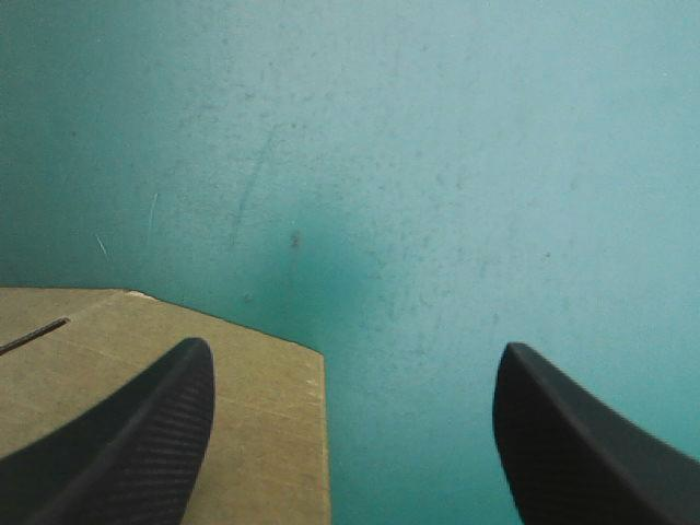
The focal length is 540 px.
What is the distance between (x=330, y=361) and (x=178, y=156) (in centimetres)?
12.9

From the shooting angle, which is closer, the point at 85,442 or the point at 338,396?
the point at 85,442

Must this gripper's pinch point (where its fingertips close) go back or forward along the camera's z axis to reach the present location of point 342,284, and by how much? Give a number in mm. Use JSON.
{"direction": "forward", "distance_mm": 157}

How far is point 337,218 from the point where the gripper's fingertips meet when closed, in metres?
0.16

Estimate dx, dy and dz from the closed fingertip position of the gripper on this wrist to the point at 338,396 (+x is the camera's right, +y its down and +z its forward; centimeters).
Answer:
(-0.7, 5.0, 15.8)

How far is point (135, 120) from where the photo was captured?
0.27m

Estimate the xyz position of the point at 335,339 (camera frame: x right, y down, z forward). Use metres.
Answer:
(-0.007, 0.053, 0.279)

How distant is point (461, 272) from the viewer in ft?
0.93

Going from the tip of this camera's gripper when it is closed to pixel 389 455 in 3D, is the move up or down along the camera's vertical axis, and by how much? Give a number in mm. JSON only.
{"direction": "down", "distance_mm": 82}

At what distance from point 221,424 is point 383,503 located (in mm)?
166

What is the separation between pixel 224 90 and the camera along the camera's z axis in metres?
0.27

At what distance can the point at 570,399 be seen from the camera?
0.09m

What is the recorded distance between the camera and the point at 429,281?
0.28m

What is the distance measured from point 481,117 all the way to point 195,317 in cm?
17.7

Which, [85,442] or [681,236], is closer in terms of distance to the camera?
[85,442]

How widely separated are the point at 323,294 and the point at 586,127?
0.17m

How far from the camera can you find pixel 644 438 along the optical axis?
8.3 centimetres

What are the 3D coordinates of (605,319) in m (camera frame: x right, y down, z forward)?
(0.138, 0.045, 0.292)

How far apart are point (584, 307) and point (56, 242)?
0.894ft

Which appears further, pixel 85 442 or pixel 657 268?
pixel 657 268

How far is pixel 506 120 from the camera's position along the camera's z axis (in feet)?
0.93

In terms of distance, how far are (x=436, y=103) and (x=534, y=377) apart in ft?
0.67

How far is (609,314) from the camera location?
29.2 centimetres

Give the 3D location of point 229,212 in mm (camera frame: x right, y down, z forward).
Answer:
(-60, -12, 273)

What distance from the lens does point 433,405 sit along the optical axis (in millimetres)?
285
